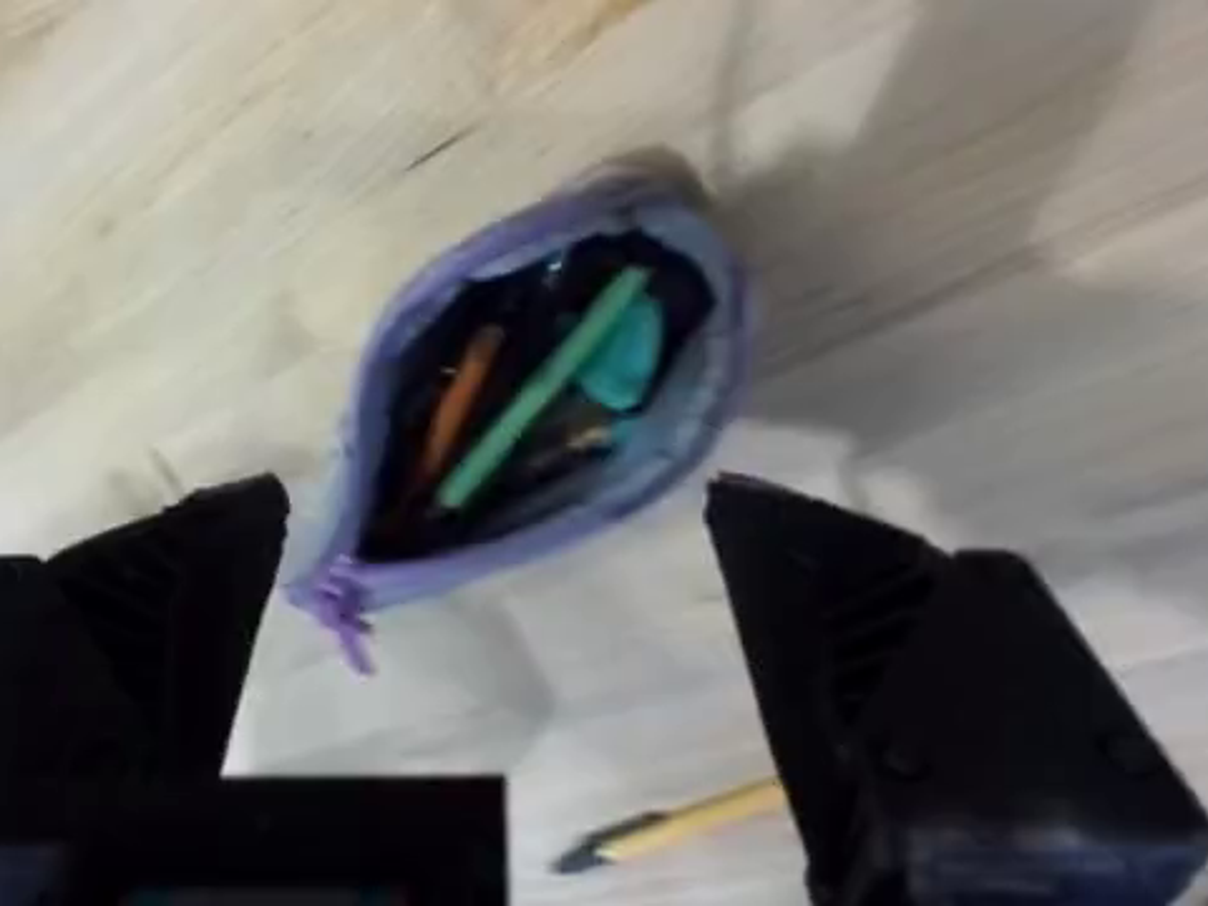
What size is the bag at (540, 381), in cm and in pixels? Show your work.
Real size: about 15.9 cm
Edge pixels: (332, 506), (739, 263)
Apparent size = sqrt((739 - 332)^2 + (506 - 263)^2) = 474 px
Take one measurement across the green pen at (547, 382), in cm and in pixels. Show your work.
Real size: about 11.3 cm
Edge pixels: (443, 508), (641, 271)
Apparent size = sqrt((641 - 443)^2 + (508 - 271)^2) = 309 px
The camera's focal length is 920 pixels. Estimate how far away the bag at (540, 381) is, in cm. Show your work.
Depth = focal length * real size / apparent size = 920 * 15.9 / 474 = 30.9 cm
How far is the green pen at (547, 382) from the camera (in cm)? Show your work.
Depth = focal length * real size / apparent size = 920 * 11.3 / 309 = 33.6 cm
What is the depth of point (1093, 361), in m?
0.299
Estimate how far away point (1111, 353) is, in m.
0.296
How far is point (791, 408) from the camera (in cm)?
34.1
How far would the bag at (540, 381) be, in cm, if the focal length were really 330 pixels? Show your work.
Depth = focal length * real size / apparent size = 330 * 15.9 / 474 = 11.1 cm
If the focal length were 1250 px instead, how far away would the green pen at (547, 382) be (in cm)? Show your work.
Depth = focal length * real size / apparent size = 1250 * 11.3 / 309 = 45.7 cm
